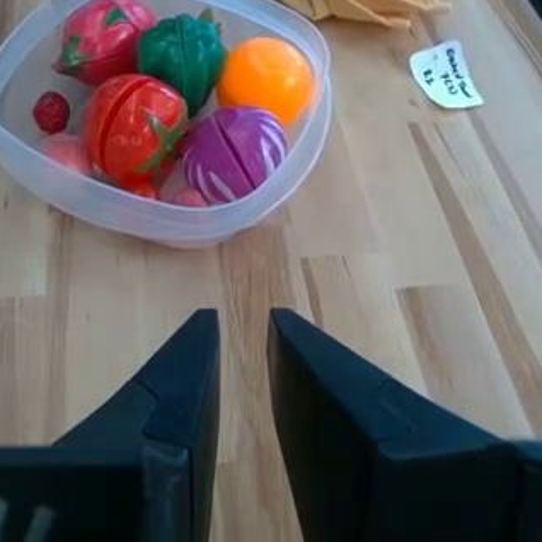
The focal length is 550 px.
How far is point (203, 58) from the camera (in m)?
0.300
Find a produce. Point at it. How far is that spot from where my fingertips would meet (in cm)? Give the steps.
Where the fingertips would meet: pixel (251, 334), depth ≈ 10.9 cm
Produce: pixel (138, 120), depth ≈ 27.1 cm
Ahead = object depth − fingertip depth = 27.1 − 10.9 = 16.2 cm
Right of the fingertips ≈ -3.9 cm
Down from the fingertips ≈ -7.7 cm
Distance = √(ahead² + right² + down²) = √(16.2² + (-3.9)² + (-7.7)²) = 18.4 cm
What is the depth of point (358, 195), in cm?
32.3
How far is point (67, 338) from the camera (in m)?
0.265
